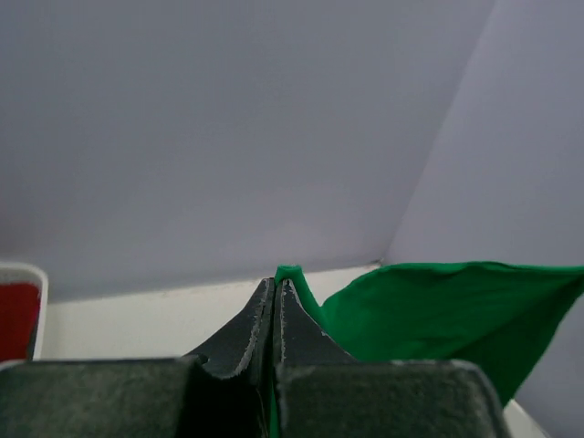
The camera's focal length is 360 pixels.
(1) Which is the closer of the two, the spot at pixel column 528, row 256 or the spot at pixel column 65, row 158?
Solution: the spot at pixel column 65, row 158
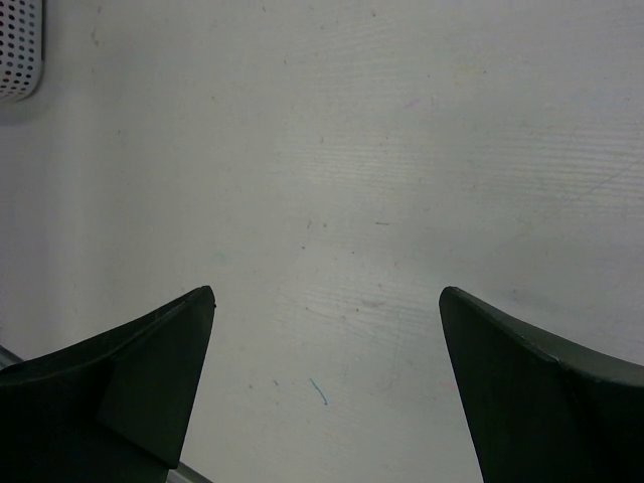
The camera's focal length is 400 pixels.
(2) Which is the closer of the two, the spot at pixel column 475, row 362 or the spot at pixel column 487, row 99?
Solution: the spot at pixel column 475, row 362
